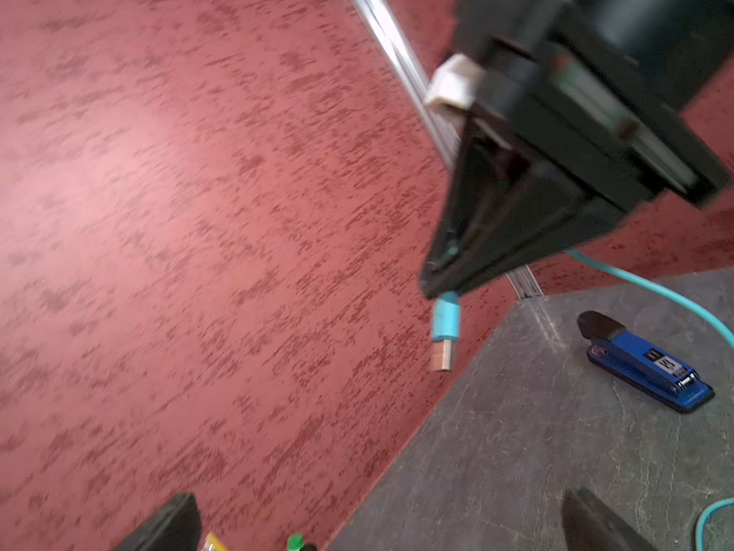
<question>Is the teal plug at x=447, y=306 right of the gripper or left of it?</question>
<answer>right</answer>
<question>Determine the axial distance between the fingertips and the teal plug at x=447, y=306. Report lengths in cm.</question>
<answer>8.6cm</answer>
